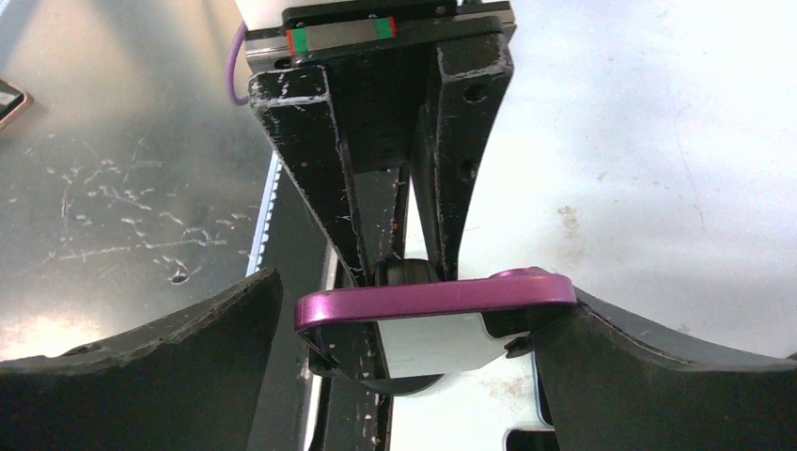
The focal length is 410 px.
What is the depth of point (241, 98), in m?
0.43
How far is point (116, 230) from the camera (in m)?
0.37
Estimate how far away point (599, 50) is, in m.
0.50
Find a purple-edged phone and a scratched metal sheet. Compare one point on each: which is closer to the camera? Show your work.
Purple-edged phone: pixel (405, 331), depth ≈ 10.5 cm
Scratched metal sheet: pixel (133, 155), depth ≈ 40.3 cm
Comparison: 10.5 < 40.3
Closer to the camera: purple-edged phone
